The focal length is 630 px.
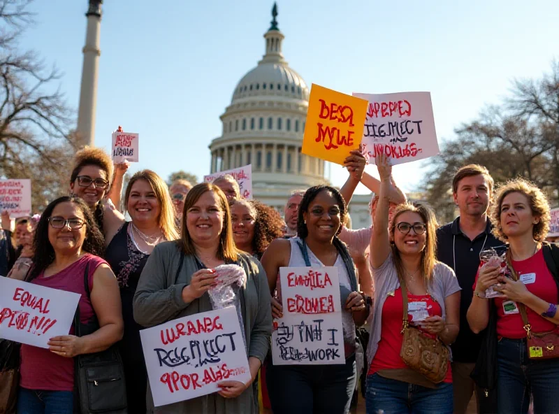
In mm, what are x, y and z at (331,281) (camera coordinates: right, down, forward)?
(329, 470, 3957)

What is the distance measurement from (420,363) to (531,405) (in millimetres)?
785

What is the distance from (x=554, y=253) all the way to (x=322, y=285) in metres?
1.51

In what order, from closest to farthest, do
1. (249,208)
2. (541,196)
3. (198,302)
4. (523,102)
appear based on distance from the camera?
(198,302) → (541,196) → (249,208) → (523,102)

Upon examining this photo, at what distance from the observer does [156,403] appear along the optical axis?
3.33 m

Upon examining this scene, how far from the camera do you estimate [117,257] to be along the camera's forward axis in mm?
4094

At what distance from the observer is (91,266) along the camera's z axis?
3701 mm

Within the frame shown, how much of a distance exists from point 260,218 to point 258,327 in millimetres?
1758

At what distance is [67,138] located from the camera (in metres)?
26.5

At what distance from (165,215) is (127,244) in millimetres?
341

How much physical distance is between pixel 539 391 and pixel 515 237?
977mm

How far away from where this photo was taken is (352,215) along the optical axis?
64438 mm

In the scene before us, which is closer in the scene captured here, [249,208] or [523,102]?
[249,208]

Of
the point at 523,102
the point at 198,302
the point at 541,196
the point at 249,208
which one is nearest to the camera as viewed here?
the point at 198,302

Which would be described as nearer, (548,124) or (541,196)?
(541,196)

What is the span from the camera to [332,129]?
499 cm

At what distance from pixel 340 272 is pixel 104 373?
5.23 ft

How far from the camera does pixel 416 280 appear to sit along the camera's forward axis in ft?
13.6

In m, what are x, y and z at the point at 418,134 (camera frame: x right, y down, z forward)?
(1.18, -0.61, 5.29)

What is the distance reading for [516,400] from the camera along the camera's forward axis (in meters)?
3.89

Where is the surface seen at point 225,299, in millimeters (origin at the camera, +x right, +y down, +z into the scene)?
(-296, 505, 3416)

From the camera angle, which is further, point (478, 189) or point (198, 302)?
point (478, 189)

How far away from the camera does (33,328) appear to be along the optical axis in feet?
11.7
